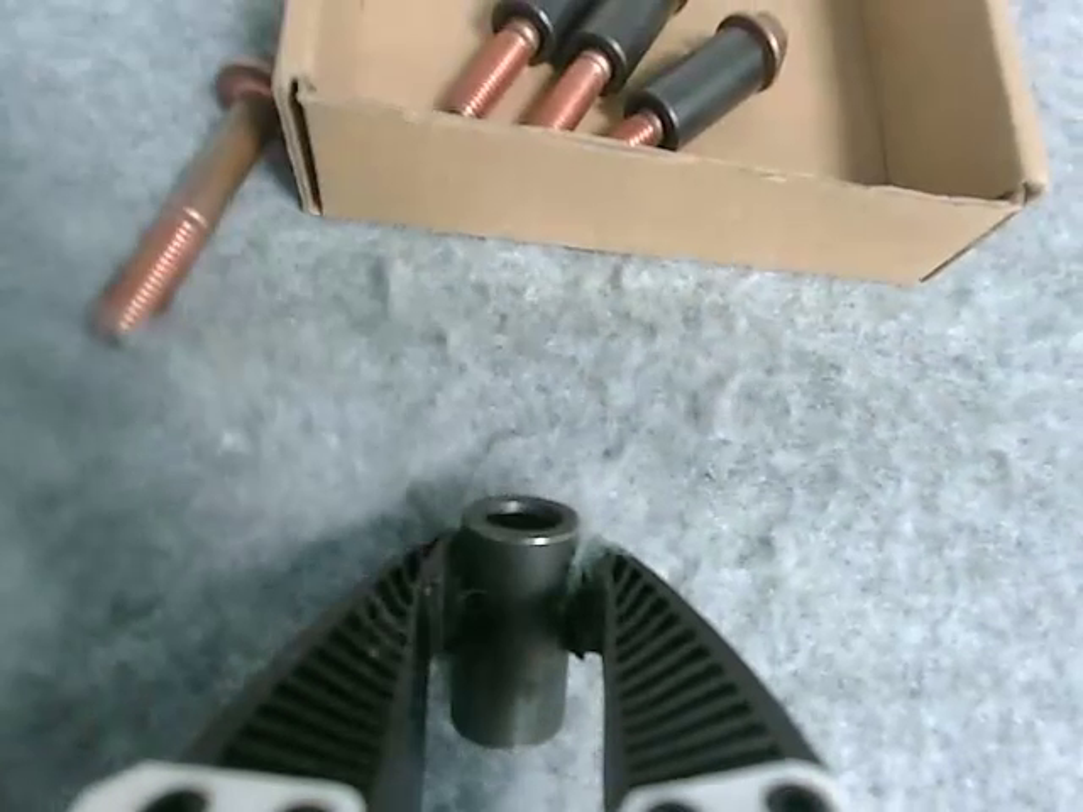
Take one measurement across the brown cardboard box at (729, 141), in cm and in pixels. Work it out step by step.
True size ≈ 15.9 cm
Edge pixels: (288, 141), (1039, 141)
Size in the image = 1039 − 288 = 751 px
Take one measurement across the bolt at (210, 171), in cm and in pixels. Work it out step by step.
True size ≈ 6.6 cm
Edge pixels: (125, 333), (266, 66)
Size in the image = √((266 − 125)² + (333 − 66)²) = 302 px
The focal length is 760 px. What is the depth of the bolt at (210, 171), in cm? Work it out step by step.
Depth = focal length × true size / size in the image = 760 × 6.6 / 302 = 16.6 cm
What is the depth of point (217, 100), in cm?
17.7
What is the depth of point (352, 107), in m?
0.14
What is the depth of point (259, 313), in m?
0.16
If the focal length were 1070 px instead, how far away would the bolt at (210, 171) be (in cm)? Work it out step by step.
Depth = focal length × true size / size in the image = 1070 × 6.6 / 302 = 23.4 cm
